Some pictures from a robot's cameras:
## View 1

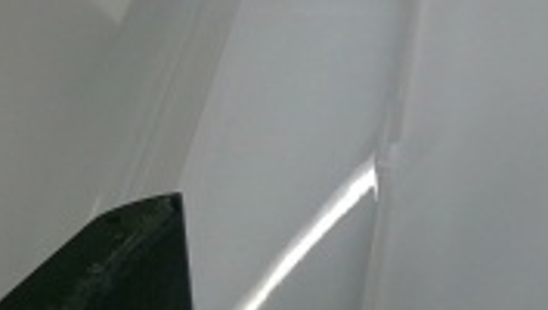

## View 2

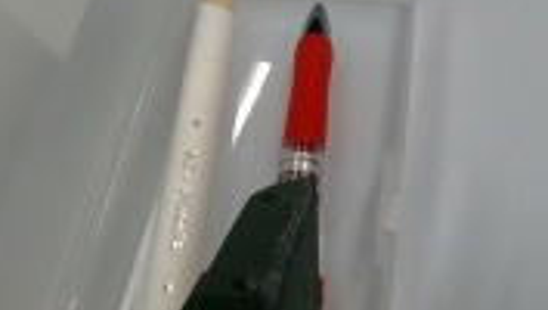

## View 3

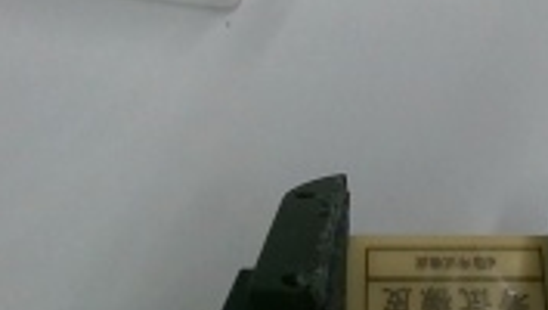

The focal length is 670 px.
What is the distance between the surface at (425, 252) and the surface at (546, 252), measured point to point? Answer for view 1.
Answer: 3.4 cm
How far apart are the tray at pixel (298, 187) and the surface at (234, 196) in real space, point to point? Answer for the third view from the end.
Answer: 2.1 cm
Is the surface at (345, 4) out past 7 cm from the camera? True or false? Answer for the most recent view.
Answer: True
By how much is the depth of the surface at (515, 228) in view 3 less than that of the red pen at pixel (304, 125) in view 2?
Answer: 6.4 cm
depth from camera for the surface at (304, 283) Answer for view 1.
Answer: 19.2 cm
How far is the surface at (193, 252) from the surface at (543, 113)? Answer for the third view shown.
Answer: 7.7 cm
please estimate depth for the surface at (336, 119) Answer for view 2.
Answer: 20.1 cm
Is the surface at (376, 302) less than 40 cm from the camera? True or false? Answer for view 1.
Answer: True
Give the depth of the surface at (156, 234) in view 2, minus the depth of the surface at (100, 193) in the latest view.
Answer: 3.5 cm
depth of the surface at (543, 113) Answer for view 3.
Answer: 13.5 cm
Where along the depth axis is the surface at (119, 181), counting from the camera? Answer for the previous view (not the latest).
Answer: 20.1 cm
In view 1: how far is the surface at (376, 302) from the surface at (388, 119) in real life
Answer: 6.3 cm
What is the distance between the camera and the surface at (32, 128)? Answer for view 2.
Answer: 17.4 cm
